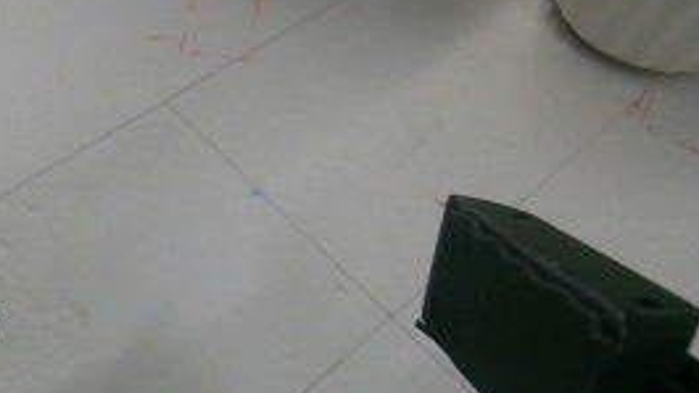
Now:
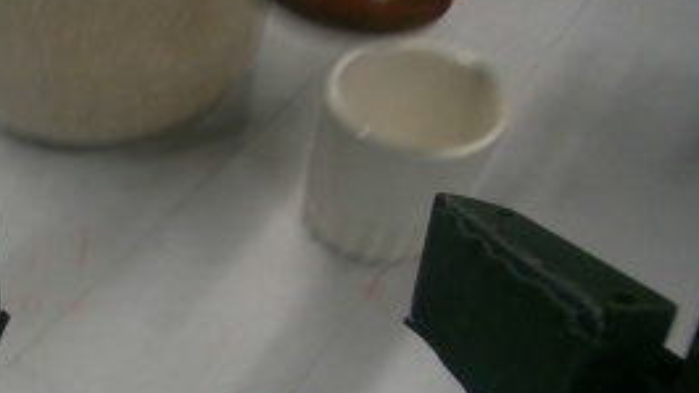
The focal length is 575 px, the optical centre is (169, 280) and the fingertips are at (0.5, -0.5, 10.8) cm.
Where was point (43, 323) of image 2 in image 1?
[202, 71]
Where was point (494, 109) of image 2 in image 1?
out of view
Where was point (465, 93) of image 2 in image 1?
out of view
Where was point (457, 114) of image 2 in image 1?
out of view
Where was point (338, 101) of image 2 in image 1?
out of view
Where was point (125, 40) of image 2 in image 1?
out of view
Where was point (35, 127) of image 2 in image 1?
out of view
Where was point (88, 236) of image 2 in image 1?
out of view
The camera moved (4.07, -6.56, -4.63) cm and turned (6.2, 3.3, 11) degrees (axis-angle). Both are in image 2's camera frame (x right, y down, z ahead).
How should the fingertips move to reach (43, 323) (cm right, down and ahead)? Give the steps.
In image 1: (202, 71)
Lens distortion: small
Corrected for the turn = (202, 71) rotated by (-6.2, -3.3, -11) degrees = (135, 139)
Disparity in y = 139 − 323 = -184 px
Pixels from centre = 139 − 280 = -141 px
Depth = (focal length × move down − pixels from centre × move ahead) / disparity = (575 × (-6.56) − (-141) × (-4.63)) / (-184) = (-3772 − 652.83) / (-184) = -4424.83 / (-184) = 24.0 cm
Right of the camera = (x − centre x) × depth / focal length = (43 − 169) × 24.0 / 575 = -5.3 cm
Down from the camera = (y − centre y) × depth / focal length = (323 − 280) × 24.0 / 575 = 1.8 cm
Offset = (right, down, depth) − fingertips = (-5.3, 1.8, 24.0) − (0.5, -0.5, 10.8) = (-5.8, 2.3, 13.2) cm
Between the fingers? no
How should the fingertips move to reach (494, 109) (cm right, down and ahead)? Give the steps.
In image 1: out of view, so can't triangulate
Depth by eye ≈ 20.1 cm
Right of the camera = (x − centre x) × depth / focal length = (494 − 169) × 20.1 / 575 = 11.4 cm
Down from the camera = (y − centre y) × depth / focal length = (109 − 280) × 20.1 / 575 = -6.0 cm
Offset = (right, down, depth) − fingertips = (11.4, -6.0, 20.1) − (0.5, -0.5, 10.8) = (10.9, -5.5, 9.3) cm
Between the fingers? no
